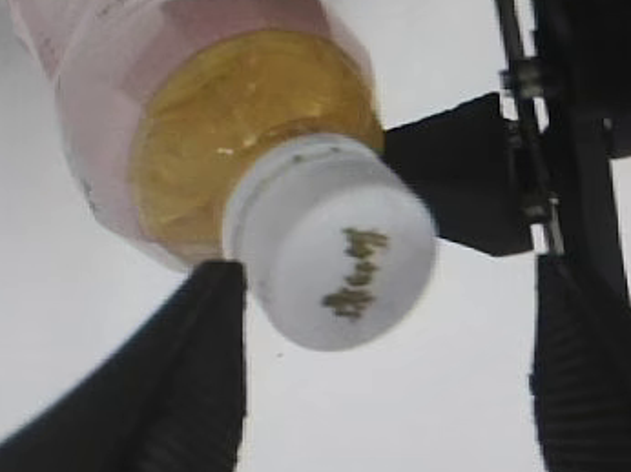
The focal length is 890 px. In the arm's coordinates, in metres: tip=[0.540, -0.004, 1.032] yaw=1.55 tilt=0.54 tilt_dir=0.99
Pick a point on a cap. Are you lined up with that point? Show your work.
Cap: at (334, 241)
Spot straight below the gripper: (306, 192)
Gap right in the image ≈ 0.002 m
Gap up in the image ≈ -0.008 m
Image right, in the arm's axes = (cos(yaw), sin(yaw)) = (cos(1.55), sin(1.55)) = (0.021, 1.000)
Image up, in the arm's axes = (-sin(yaw), cos(yaw)) = (-1.000, 0.021)
Move = gap right × image right + gap up × image up = 0.002 × (0.021, 1.000) + (-0.008) × (-1.000, 0.021) = (0.008, 0.002) m
Goal = tip + move = (0.540, -0.004) + (0.008, 0.002) = (0.548, -0.002) m
Length of the move = √(0.008² + 0.002²) = 0.008 m
Lined up (within 0.02 m)? 0.008 < 0.02, so yes
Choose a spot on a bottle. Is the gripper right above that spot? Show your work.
Bottle: at (216, 108)
Spot straight below the gripper: (306, 192)
Gap right in the image ≈ -0.003 m
Gap up in the image ≈ -0.010 m (measured in the arm's xy plane; from this camera angle, the point appears above the landing spot)
Image right, in the arm's axes = (cos(yaw), sin(yaw)) = (cos(1.55), sin(1.55)) = (0.021, 1.000)
Image up, in the arm's axes = (-sin(yaw), cos(yaw)) = (-1.000, 0.021)
Move = gap right × image right + gap up × image up = -0.003 × (0.021, 1.000) + (-0.010) × (-1.000, 0.021) = (0.010, -0.003) m
Goal = tip + move = (0.540, -0.004) + (0.010, -0.003) = (0.550, -0.007) m
Length of the move = √(0.010² + (-0.003)²) = 0.010 m
Lined up (within 0.02 m)? 0.010 < 0.02, so yes
